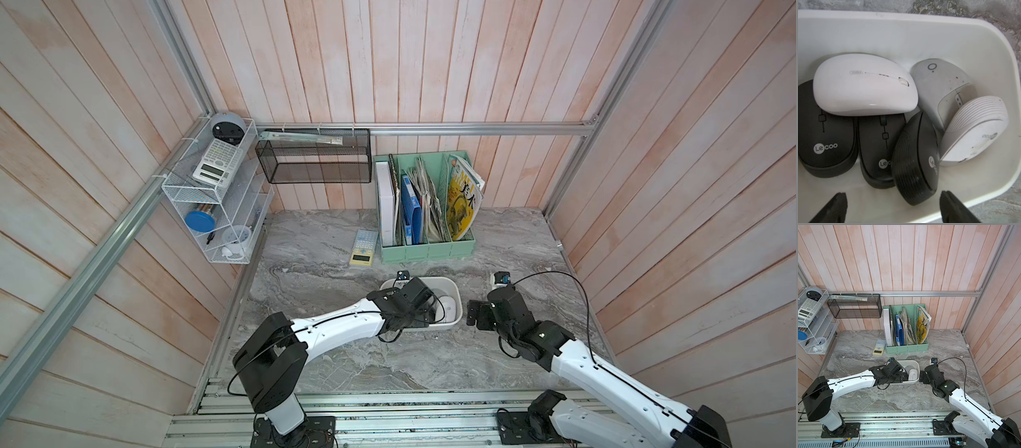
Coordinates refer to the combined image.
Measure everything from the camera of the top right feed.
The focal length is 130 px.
Need the vertical delta between the gripper's pointing axis and the white storage box near (871, 35) in tool coordinates. Use inches.

up: 3.9in

Need the vertical delta between the gripper's pointing axis and the glossy white mouse near (865, 86) in tool coordinates. Use inches.

up: 2.4in

Is the white storage box near (871, 35) positioned to the left or right of the gripper in this frame?

left

